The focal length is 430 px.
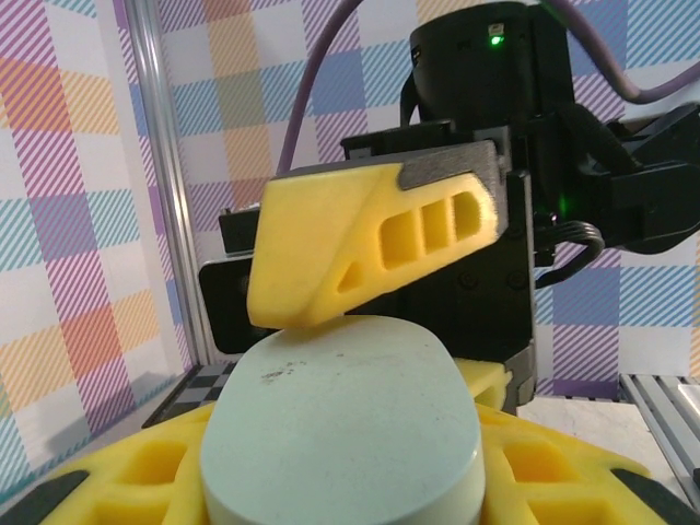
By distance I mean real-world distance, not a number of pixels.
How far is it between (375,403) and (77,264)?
69.1 cm

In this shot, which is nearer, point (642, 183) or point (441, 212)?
point (441, 212)

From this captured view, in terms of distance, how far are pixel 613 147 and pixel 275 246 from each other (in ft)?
0.590

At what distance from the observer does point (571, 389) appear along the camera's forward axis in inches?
25.91

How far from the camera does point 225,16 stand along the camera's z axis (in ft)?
2.321

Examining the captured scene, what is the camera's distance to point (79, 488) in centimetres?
6.3

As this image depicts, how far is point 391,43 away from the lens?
0.637m

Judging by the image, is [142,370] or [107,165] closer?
[107,165]

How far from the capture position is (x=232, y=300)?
0.572 ft

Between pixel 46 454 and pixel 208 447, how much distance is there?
0.681 meters

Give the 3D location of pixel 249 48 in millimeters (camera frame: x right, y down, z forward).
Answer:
(-155, -356, 706)

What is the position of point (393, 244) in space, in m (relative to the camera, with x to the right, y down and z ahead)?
(0.010, -0.004, 0.088)

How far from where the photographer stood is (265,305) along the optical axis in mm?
79

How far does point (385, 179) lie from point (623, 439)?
0.561 m

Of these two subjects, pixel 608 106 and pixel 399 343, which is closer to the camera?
pixel 399 343

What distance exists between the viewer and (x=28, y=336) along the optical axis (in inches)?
22.12

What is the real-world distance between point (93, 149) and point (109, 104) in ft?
0.290

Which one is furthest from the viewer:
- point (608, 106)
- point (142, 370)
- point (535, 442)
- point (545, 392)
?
point (142, 370)

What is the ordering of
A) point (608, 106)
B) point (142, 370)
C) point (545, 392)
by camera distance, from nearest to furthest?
1. point (608, 106)
2. point (545, 392)
3. point (142, 370)

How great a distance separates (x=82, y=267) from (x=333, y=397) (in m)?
0.693

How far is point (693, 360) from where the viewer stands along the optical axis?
59.7 cm

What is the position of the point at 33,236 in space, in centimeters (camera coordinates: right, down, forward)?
(-41.7, -3.6, 57.1)

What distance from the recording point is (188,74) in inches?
29.60
